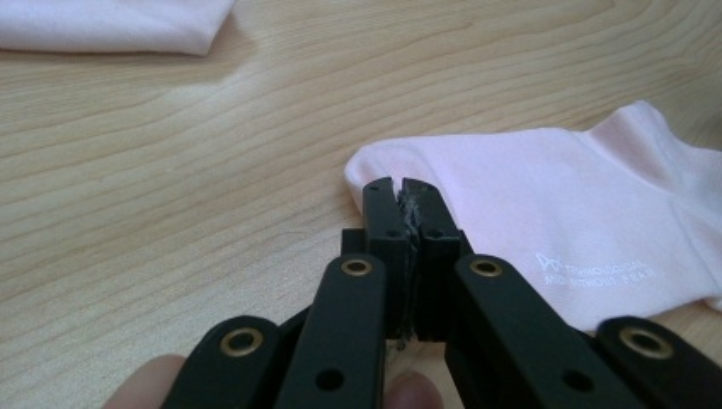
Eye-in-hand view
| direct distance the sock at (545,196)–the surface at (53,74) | 0.177 m |
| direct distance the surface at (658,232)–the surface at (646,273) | 0.026 m |
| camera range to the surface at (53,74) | 0.129 m |
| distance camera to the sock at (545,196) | 0.128 m |
